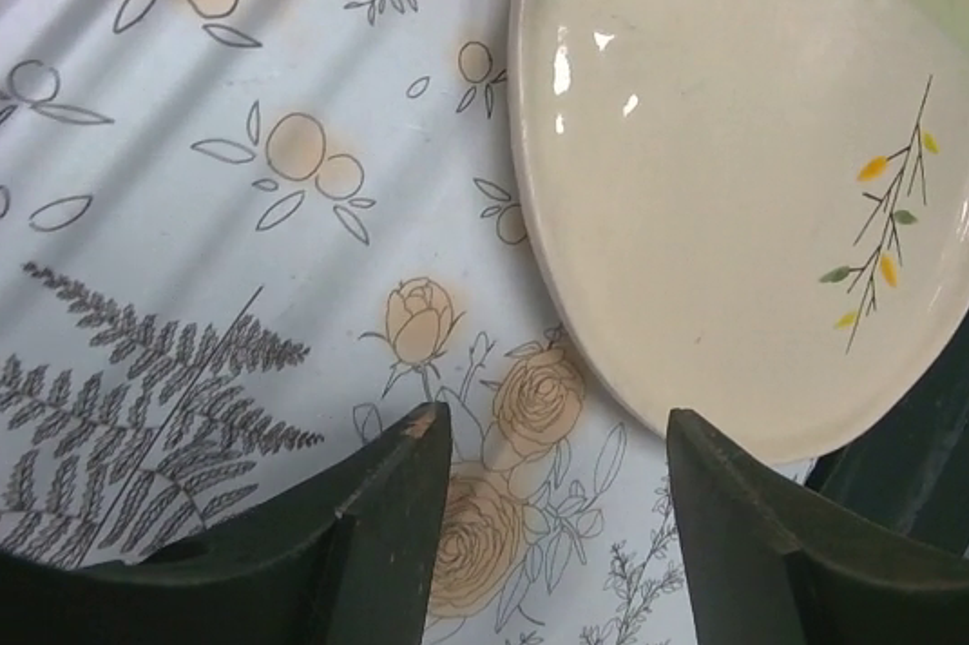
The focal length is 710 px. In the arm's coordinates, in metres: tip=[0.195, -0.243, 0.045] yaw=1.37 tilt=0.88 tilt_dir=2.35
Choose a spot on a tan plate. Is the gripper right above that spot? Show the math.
Tan plate: pixel (772, 86)
Where the gripper would land: (493, 393)
Offset right in the picture ≈ 0.088 m
Offset up in the picture ≈ 0.078 m
Picture right, in the arm's axes = (cos(yaw), sin(yaw)) = (cos(1.37), sin(1.37)) = (0.199, 0.980)
Picture up, in the arm's axes = (-sin(yaw), cos(yaw)) = (-0.980, 0.199)
Move = offset right · picture right + offset up · picture up = 0.088 · (0.199, 0.980) + 0.078 · (-0.980, 0.199) = (-0.059, 0.102) m
New position = tip + move = (0.195, -0.243) + (-0.059, 0.102) = (0.136, -0.141) m
Distance to move = √((-0.059)² + 0.102²) = 0.118 m
Lined up (within 0.02 m)? 0.118 ≥ 0.02, so no
